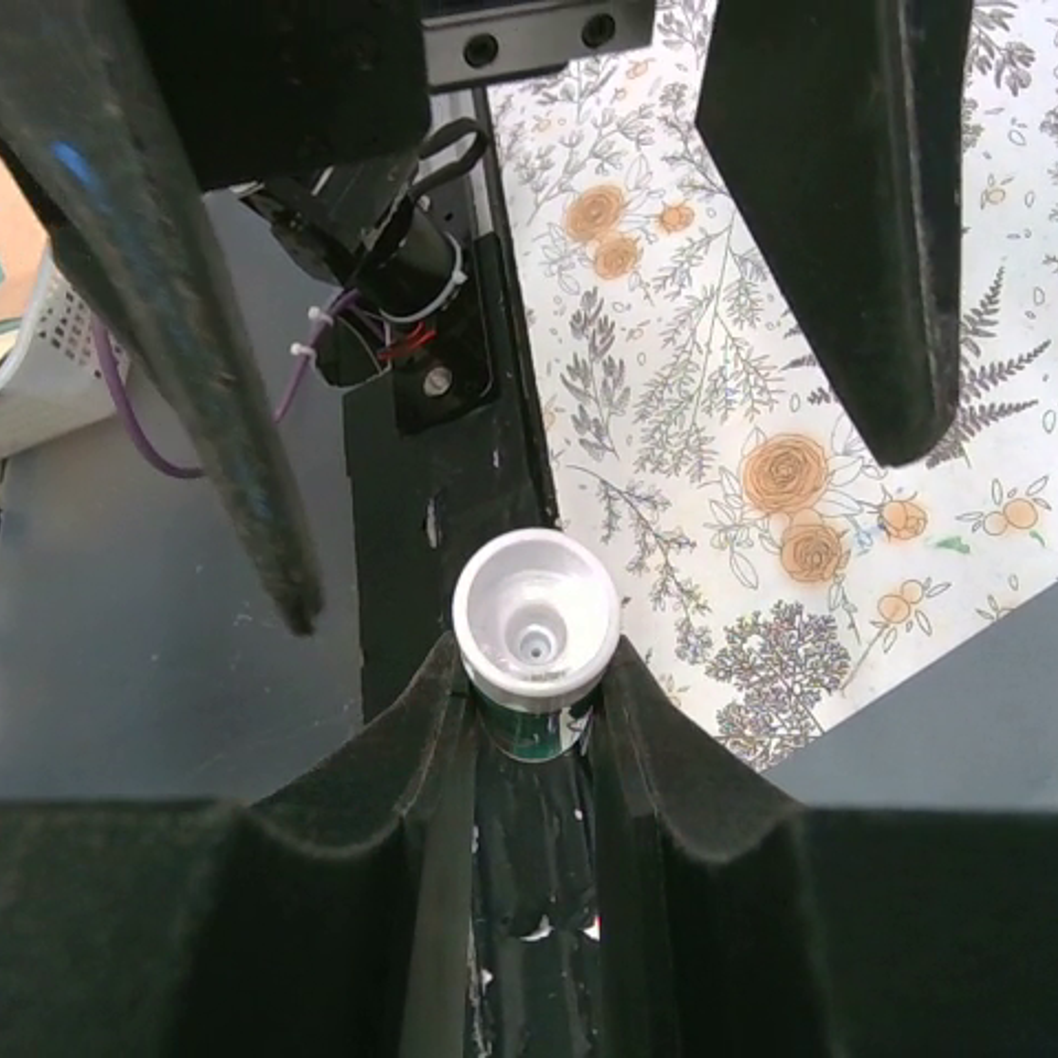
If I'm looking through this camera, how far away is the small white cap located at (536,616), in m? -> I'd say 0.101 metres.
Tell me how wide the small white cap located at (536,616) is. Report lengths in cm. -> My estimate is 1.9 centimetres.
